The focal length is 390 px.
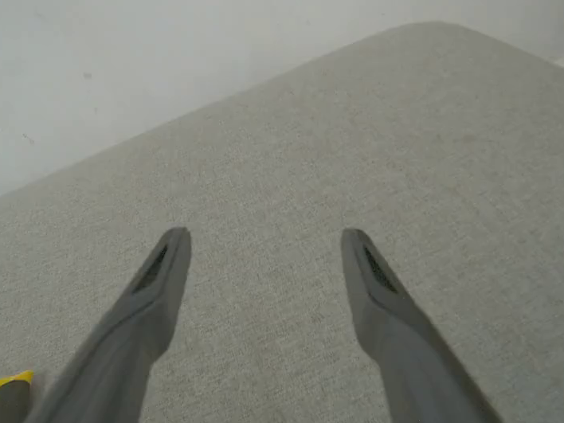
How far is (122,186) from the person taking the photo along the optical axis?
0.366 meters

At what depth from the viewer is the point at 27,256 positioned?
32.7 cm

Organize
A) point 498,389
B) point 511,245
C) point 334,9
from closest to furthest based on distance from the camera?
point 498,389 → point 511,245 → point 334,9

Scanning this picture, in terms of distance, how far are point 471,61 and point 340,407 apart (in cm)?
33.7

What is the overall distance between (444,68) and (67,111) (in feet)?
1.650

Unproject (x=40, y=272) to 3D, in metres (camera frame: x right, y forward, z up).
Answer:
(-0.193, 0.307, -0.049)

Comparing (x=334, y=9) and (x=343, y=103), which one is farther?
(x=334, y=9)

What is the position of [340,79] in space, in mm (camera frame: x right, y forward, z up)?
(61, 410, 140)

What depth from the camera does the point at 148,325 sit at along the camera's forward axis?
3.08 inches

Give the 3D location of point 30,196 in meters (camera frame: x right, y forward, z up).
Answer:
(-0.273, 0.414, 0.016)

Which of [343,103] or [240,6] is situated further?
[240,6]

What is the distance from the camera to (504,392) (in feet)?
0.601

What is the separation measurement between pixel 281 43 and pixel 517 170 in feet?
1.412

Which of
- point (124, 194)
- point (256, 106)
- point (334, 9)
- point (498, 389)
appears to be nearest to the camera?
point (498, 389)

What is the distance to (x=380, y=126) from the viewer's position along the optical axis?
331mm

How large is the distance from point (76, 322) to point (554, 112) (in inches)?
14.73

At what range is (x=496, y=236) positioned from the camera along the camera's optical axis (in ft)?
0.766

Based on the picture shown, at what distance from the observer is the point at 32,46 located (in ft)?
1.599

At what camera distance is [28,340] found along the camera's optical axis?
261 mm

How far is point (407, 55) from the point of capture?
1.360 ft

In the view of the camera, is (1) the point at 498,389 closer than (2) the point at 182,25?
Yes

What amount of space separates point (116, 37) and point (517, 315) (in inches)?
21.49

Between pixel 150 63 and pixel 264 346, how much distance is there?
471 mm
